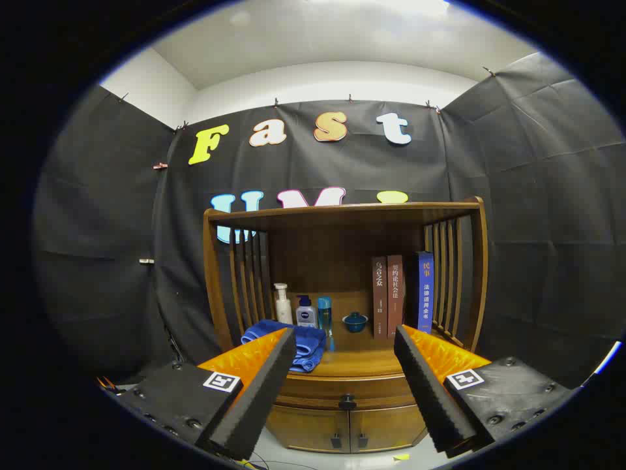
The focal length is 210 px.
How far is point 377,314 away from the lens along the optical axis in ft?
1.663

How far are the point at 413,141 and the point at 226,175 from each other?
1.158 meters

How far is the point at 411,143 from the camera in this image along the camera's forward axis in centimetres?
108.5

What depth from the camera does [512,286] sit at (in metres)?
0.571

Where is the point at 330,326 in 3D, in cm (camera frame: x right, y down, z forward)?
(4.3, 30.1, 56.4)

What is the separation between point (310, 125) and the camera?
1.192 meters

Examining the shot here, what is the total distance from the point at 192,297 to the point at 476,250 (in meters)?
1.384

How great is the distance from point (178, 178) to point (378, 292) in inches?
57.26

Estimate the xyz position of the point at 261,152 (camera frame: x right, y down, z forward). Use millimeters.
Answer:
(-330, -572, 1189)

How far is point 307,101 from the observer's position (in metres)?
1.256

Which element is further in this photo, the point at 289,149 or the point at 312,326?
the point at 289,149

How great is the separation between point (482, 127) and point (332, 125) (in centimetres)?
91.0

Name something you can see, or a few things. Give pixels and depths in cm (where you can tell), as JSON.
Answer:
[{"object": "top shelf", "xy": [345, 211], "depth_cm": 36.9}, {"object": "folded blue towel", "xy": [294, 344]}, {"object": "wooden cabinet", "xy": [345, 294], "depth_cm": 68.0}, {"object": "small dark knob", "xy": [347, 403], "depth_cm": 30.1}, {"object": "small blue bowl", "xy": [353, 320], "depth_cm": 55.9}, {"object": "white pump bottle", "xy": [282, 305], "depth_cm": 58.4}]

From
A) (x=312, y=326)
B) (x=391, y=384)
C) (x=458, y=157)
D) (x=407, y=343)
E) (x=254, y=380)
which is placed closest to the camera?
(x=254, y=380)

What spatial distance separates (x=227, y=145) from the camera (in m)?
1.225

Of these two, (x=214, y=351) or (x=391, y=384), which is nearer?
(x=391, y=384)

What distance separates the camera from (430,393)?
53 mm

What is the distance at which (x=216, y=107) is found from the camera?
1.375 meters
